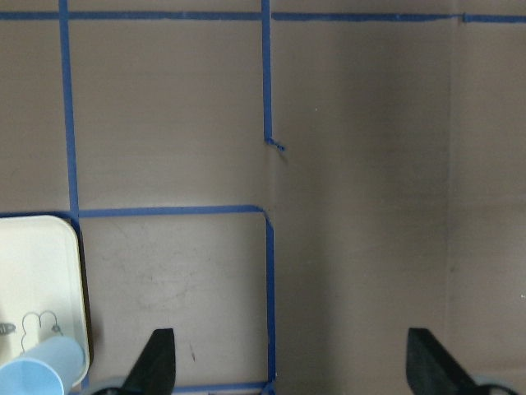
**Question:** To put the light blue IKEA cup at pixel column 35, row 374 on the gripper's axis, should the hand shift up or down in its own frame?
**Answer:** Down.

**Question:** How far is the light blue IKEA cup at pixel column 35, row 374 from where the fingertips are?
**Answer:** 44.4 cm.

